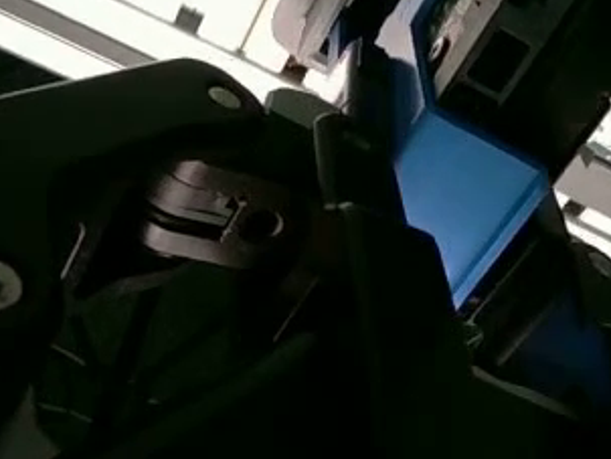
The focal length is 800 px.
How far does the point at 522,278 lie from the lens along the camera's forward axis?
0.418 ft

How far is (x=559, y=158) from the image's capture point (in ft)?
0.393

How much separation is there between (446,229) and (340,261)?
3.9 cm

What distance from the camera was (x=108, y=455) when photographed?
67 mm

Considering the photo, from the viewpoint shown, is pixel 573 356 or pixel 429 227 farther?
pixel 429 227

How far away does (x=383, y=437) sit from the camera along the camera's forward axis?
0.068m

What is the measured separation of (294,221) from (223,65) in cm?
17.8

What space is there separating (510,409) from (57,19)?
9.32 inches

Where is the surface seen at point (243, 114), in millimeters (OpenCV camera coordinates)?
(-8, -16, 109)

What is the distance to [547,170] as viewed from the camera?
0.120 m

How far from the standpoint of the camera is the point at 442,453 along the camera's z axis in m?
0.069

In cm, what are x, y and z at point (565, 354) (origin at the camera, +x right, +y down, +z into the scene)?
(3.5, 1.7, 10.6)

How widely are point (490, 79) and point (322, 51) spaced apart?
0.144 meters

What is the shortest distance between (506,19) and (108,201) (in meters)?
0.056

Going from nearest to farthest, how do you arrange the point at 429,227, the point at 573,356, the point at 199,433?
the point at 199,433, the point at 573,356, the point at 429,227

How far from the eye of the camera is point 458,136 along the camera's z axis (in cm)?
11.7

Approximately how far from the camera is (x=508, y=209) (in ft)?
0.399

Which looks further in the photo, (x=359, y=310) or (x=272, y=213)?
(x=272, y=213)

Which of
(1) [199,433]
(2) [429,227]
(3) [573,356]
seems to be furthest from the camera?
(2) [429,227]

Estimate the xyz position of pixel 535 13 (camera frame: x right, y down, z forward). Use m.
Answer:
(0.030, -0.029, 0.102)

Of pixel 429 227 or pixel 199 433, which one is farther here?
pixel 429 227

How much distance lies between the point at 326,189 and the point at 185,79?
0.081 feet

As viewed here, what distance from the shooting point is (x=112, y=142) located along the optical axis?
0.092m
